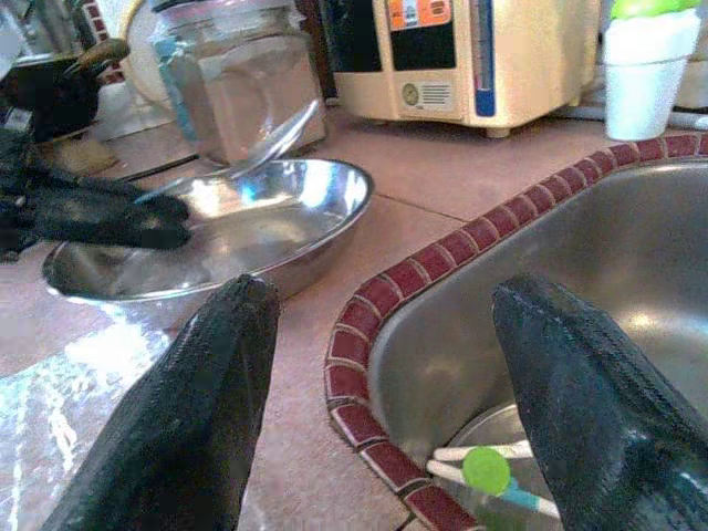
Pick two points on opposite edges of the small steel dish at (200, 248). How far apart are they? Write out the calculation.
Actual size: about 15.4 cm
Edge pixels: (50, 289), (368, 204)
Size in pixels = sqrt((368 - 50)^2 + (289 - 204)^2) = 329 px
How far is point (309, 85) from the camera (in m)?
0.425
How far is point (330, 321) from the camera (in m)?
0.203
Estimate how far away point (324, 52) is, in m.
0.515
